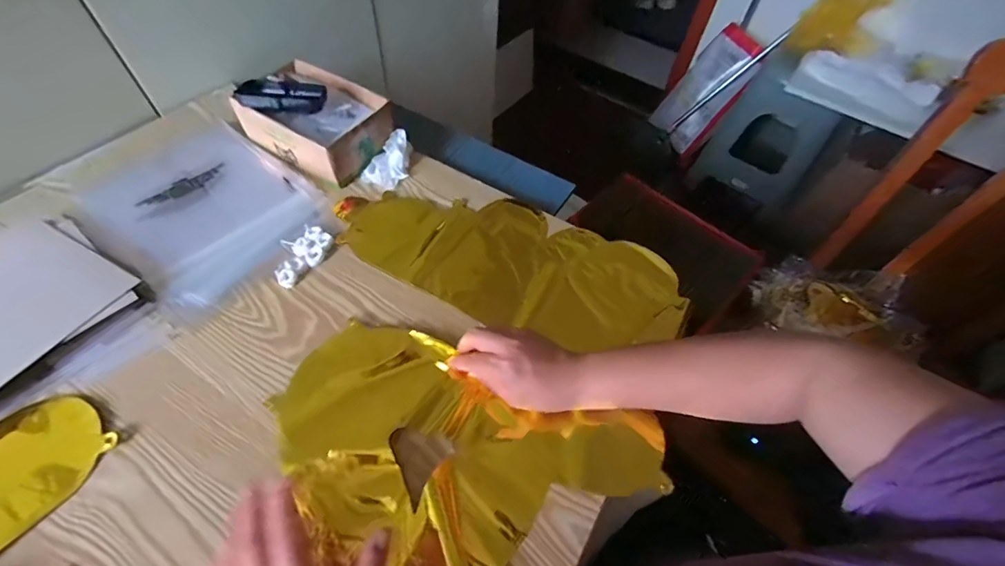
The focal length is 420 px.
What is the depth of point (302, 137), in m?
0.56
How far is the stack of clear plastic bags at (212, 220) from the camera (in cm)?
55.3
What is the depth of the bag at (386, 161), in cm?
59.5
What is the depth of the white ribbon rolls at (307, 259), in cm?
51.0
